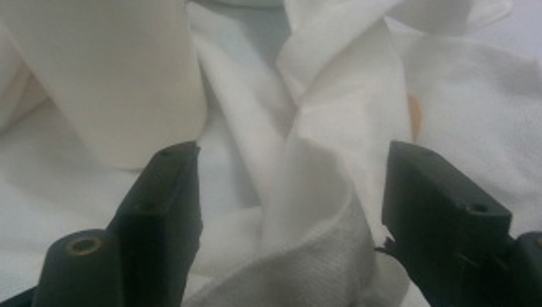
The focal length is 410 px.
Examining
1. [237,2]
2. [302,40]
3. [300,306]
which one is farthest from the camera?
[237,2]

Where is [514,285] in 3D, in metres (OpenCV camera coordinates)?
(0.038, 0.020, 0.064)

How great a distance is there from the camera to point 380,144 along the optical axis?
0.146 metres

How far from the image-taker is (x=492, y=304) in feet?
0.232

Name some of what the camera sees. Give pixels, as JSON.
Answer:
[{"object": "cloth bag", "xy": [328, 207]}]

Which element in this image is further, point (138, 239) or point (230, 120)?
point (230, 120)

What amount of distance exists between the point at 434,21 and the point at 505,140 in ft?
0.204

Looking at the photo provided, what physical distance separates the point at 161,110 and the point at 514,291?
0.456ft

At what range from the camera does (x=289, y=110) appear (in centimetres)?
19.8

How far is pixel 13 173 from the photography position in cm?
18.5

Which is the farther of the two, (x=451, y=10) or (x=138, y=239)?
(x=451, y=10)

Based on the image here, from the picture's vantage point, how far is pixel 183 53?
16.5 cm

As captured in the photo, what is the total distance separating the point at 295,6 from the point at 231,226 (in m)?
0.112

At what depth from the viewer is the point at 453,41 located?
0.603ft

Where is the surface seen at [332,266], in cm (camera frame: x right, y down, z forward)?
(1.4, 2.6, 9.4)

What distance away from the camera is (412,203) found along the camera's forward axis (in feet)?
0.282

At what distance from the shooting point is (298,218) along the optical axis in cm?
12.6

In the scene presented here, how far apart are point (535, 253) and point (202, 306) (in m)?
0.057
